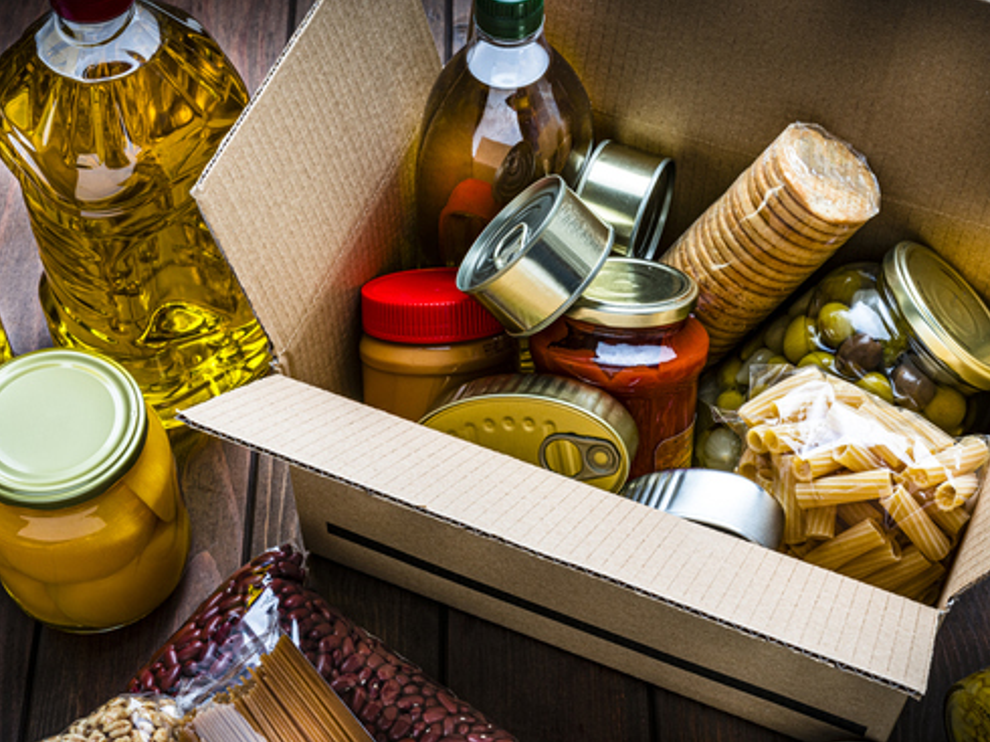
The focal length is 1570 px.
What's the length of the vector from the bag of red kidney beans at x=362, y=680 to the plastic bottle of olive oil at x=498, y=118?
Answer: Somewhere around 30.2 cm.
